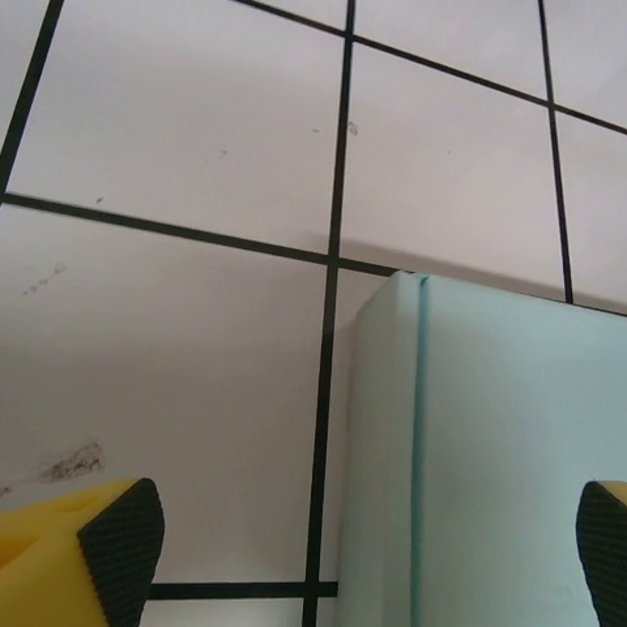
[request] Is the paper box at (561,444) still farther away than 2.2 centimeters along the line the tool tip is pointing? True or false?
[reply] true
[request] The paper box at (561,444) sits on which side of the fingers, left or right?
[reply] right
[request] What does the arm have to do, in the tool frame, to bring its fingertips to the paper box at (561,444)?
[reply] right by 5.2 centimeters, down by 2.0 centimeters and forward by 4.0 centimeters
